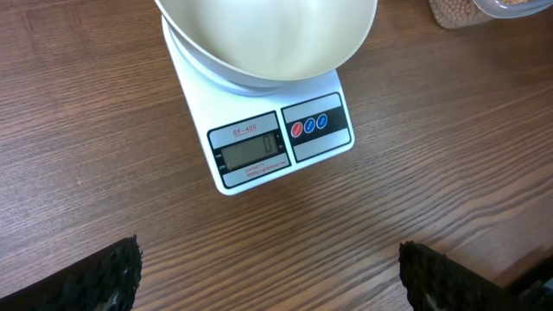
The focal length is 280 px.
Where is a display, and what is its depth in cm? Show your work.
Position in the image: (248, 151)
Opposite edges: (224, 160), (275, 142)
Size in the image = √((275 − 224)² + (160 − 142)²) = 54 px
True size ≈ 5.0 cm
Depth = focal length × true size / size in the image = 280 × 5.0 / 54 = 25.9 cm
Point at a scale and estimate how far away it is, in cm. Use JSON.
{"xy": [273, 130], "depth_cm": 26.5}
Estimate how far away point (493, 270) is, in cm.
35.9
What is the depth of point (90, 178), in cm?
23.3
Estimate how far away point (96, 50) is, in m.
0.242
